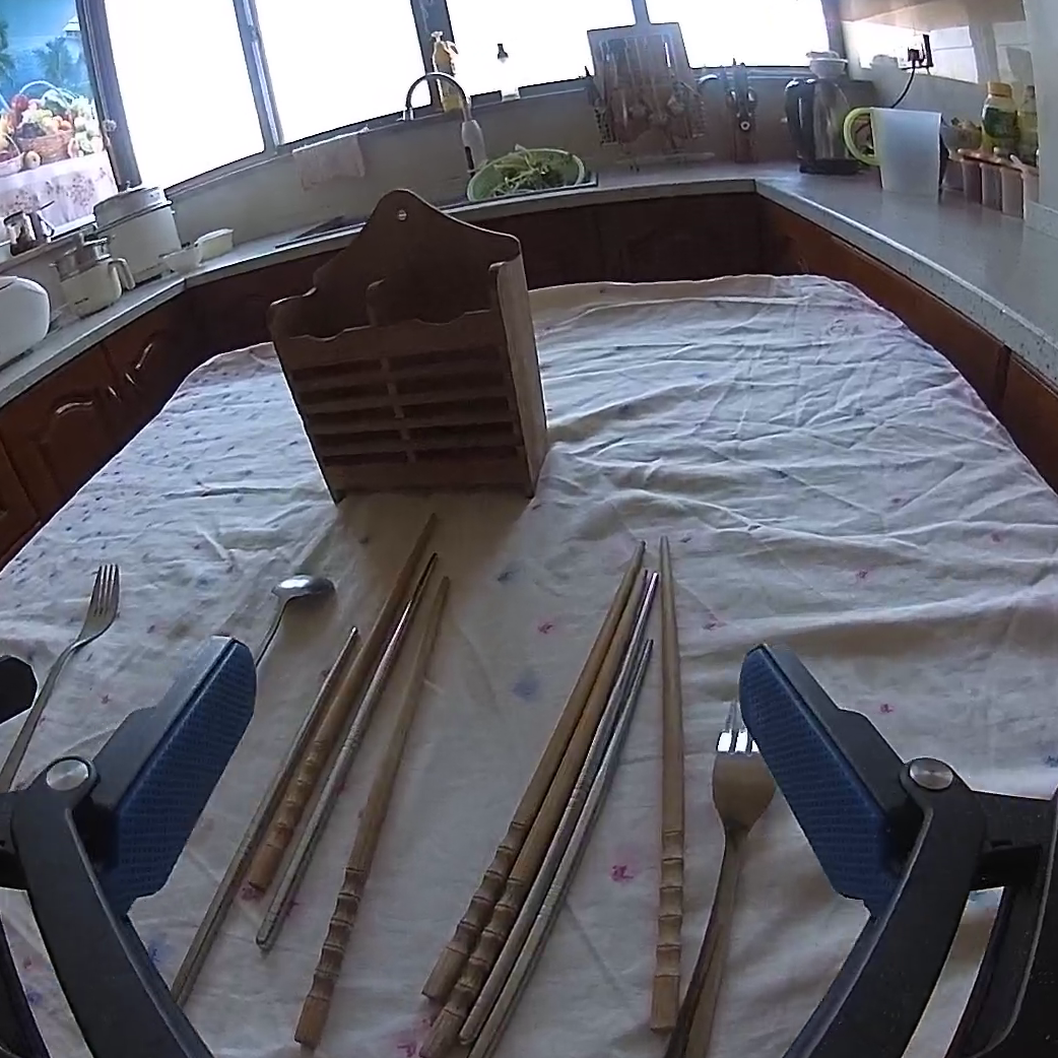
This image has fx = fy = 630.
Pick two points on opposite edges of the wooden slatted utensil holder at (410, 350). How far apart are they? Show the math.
Real span ~ 19.0 cm
Edges: (383, 197), (424, 489)
Apparent span = sqrt((424 - 383)**2 + (489 - 197)**2) = 295 px
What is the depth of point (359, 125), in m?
1.849
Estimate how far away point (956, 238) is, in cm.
57.1
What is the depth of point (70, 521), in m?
0.468
